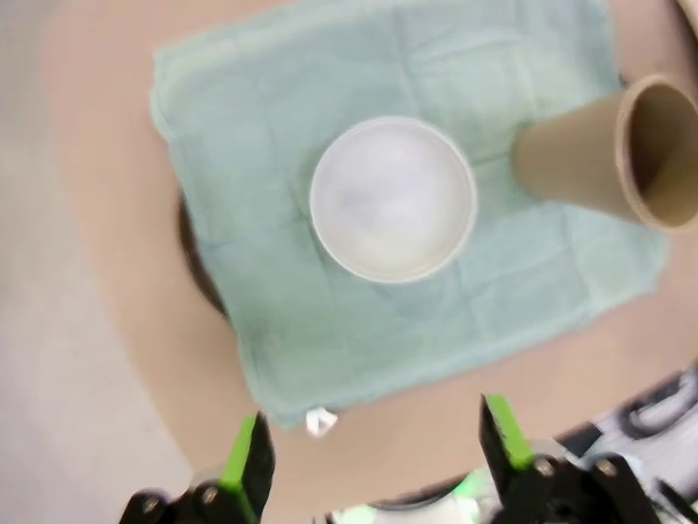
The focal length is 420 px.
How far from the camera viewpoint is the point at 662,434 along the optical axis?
0.679m

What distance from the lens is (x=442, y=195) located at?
315 mm

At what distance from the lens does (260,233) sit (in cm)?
32.6

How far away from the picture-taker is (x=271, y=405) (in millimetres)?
357

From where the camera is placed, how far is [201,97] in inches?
11.61

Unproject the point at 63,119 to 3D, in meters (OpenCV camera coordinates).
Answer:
(-0.241, -0.121, 0.281)

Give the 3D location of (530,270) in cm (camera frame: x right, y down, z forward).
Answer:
(16.8, 0.7, 36.1)

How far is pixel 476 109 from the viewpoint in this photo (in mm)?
325

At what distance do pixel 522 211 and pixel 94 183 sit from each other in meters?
0.370

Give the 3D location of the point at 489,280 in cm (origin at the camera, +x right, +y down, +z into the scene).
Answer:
(12.5, 1.6, 35.7)

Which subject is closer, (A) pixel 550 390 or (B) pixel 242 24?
(B) pixel 242 24

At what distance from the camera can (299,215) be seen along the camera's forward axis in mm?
328

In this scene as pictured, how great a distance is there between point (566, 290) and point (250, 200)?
30.3 cm

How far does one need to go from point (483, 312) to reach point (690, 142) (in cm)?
22.9

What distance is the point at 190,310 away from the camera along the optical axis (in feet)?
1.085

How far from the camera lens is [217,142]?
1.002 ft

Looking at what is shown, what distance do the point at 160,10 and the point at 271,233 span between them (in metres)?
0.214

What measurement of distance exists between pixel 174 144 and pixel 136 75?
7.0 centimetres

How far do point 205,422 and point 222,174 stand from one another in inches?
8.76
